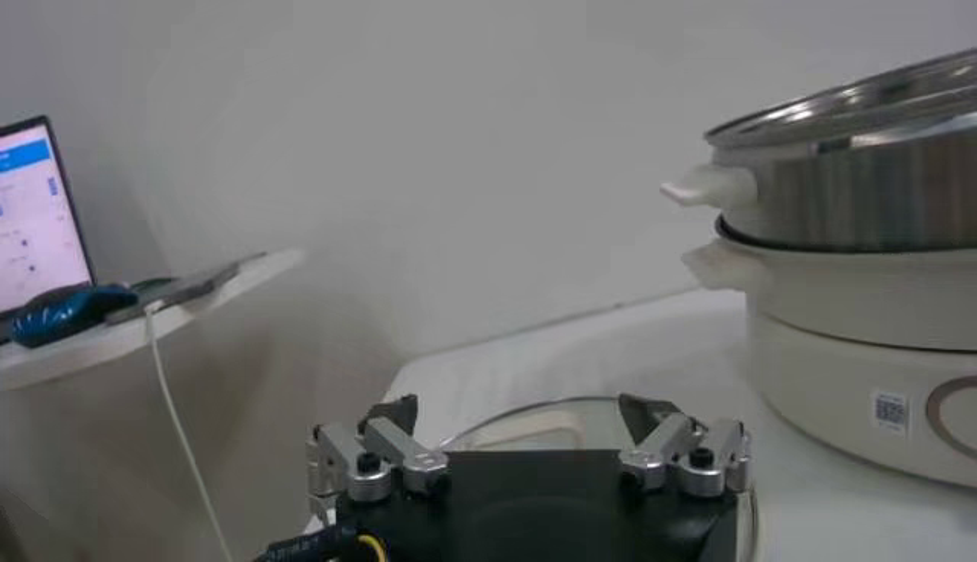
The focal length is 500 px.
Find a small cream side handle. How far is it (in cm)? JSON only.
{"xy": [718, 187], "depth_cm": 32.5}
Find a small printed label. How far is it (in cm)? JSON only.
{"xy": [890, 405], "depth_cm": 28.2}
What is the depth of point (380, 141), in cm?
66.8
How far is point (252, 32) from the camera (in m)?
0.64
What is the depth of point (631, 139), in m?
0.64
